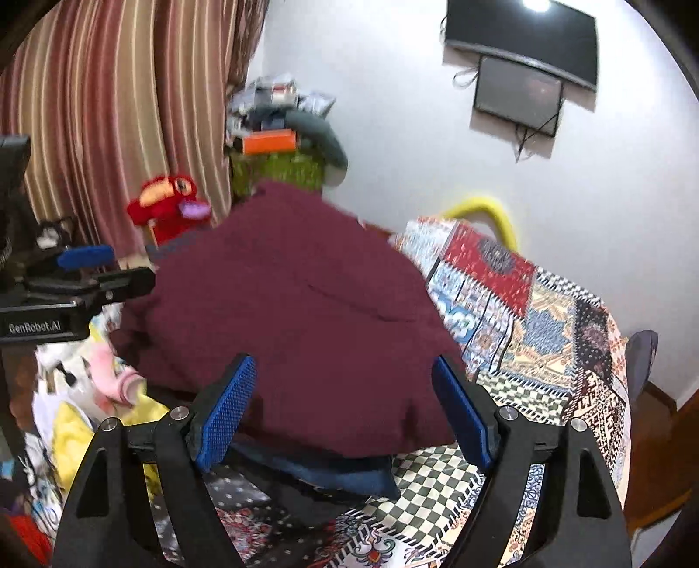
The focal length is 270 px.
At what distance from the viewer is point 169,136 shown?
1146 millimetres

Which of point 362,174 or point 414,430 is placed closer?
point 414,430

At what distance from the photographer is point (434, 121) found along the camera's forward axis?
110.5 cm

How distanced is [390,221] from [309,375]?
60.43 inches

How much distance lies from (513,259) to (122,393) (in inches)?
37.37

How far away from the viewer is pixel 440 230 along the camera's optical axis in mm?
568

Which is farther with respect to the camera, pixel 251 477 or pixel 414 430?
pixel 251 477

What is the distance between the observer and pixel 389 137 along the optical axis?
1.292 meters

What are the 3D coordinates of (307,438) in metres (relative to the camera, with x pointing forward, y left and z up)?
(0.117, 0.016, -0.072)

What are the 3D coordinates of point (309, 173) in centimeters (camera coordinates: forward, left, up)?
(150.5, 18.6, 69.6)

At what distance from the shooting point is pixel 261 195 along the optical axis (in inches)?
9.20

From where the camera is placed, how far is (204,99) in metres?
1.153

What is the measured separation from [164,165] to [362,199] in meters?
1.235

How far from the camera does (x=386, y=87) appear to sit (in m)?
1.130

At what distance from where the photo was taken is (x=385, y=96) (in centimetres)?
116.7

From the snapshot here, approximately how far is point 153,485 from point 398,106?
64.66 inches

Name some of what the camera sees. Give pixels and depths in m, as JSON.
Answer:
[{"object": "dark blue garment", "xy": [331, 473], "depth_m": 0.150}, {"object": "folded maroon garment", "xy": [297, 315], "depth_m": 0.161}, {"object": "patchwork bedspread", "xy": [545, 328], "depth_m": 0.470}]
